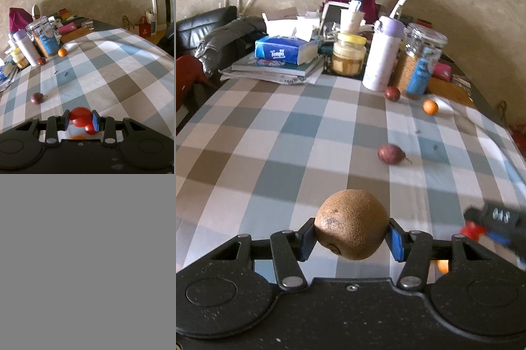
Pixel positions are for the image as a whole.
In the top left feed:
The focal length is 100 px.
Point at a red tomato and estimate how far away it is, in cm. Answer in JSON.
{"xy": [80, 116], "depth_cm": 12.4}
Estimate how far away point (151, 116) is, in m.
0.159
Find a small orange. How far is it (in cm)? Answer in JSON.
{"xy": [62, 52], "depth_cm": 38.0}
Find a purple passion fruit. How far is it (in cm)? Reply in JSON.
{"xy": [36, 98], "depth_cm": 24.9}
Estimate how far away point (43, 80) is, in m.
0.335
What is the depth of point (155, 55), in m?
0.249
